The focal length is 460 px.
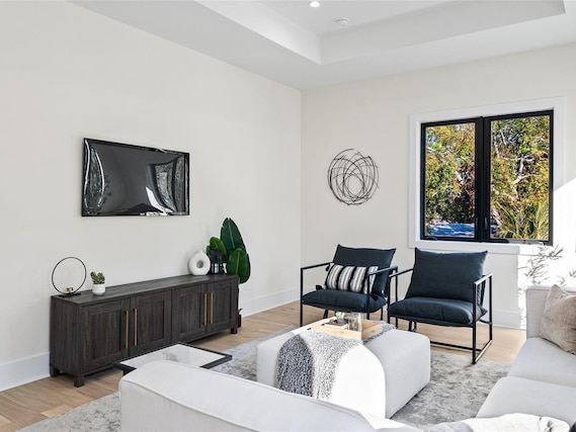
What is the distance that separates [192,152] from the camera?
4718mm

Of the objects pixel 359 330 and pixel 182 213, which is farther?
pixel 182 213

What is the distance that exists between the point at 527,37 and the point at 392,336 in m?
3.17

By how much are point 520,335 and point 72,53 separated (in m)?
4.77

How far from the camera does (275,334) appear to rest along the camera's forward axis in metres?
4.53

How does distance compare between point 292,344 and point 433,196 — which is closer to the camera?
point 292,344

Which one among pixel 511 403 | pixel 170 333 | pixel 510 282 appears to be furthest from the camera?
pixel 510 282

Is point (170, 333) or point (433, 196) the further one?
point (433, 196)

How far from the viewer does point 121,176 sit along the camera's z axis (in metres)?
3.97

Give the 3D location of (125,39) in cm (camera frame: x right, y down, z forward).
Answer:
(-143, -155, 403)

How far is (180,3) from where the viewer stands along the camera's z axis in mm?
3595

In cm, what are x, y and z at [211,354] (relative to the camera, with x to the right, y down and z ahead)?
(-46, 83, 275)

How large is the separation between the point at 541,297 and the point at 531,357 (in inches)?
23.6

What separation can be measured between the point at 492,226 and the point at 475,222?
19 cm

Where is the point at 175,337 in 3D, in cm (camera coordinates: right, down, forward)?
(-97, 105, 397)

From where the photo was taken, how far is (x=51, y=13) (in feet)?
11.5

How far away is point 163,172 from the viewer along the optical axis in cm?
436

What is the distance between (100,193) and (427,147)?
3.64 m

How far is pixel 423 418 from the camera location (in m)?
2.66

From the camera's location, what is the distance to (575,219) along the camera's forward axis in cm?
437

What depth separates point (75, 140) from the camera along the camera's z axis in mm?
3684

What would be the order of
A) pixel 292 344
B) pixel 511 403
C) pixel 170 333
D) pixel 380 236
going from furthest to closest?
pixel 380 236, pixel 170 333, pixel 292 344, pixel 511 403

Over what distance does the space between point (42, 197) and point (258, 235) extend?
8.67ft
